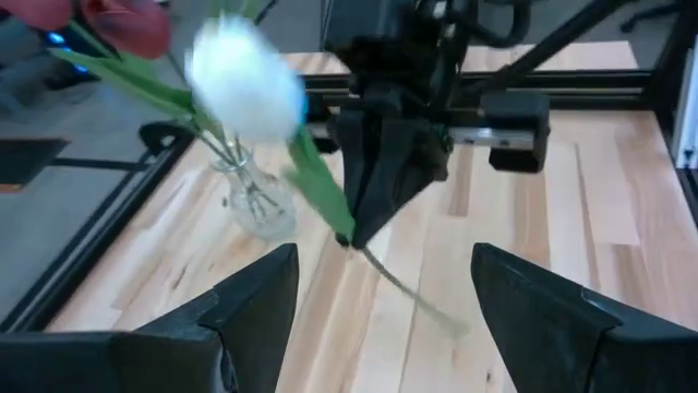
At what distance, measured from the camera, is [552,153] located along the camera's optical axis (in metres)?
0.475

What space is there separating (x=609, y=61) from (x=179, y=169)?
0.729 meters

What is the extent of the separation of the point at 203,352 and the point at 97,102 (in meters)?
3.157

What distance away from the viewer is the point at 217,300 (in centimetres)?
7.0

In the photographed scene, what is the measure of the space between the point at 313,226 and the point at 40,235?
6.723 feet

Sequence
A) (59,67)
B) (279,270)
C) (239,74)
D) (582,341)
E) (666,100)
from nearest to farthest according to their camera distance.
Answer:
(582,341) → (279,270) → (239,74) → (666,100) → (59,67)

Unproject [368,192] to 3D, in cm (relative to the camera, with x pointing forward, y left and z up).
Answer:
(21.1, -0.9, 0.4)

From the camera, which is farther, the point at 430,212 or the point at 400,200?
the point at 430,212

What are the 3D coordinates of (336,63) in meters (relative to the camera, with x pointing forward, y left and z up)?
(0.716, 0.033, 0.276)

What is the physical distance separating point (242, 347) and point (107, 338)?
0.034m

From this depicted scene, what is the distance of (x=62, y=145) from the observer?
2249mm

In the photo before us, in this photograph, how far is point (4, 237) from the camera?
183.2 centimetres

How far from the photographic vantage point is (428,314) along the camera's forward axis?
36.8 centimetres

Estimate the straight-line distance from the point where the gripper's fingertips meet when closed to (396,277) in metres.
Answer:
0.303

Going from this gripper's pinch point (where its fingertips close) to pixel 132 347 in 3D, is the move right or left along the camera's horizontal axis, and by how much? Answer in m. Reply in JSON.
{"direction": "left", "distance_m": 0.035}

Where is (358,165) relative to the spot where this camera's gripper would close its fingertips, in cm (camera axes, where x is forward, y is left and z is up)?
(11.0, 0.7, 4.0)

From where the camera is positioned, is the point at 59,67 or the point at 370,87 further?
the point at 59,67

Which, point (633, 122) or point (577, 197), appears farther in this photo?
point (633, 122)

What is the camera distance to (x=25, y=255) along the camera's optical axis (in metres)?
1.732

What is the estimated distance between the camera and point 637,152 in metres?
0.450

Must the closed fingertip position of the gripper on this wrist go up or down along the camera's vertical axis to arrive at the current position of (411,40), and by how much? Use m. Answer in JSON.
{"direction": "up", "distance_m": 0.105}

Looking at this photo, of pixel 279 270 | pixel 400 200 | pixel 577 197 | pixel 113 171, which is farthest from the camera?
pixel 113 171

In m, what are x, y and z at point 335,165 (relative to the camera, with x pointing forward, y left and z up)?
(0.529, 0.026, 0.051)

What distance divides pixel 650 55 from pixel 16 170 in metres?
2.988

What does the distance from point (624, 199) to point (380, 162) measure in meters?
0.361

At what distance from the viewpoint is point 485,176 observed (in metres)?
0.471

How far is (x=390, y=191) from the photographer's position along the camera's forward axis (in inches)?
8.15
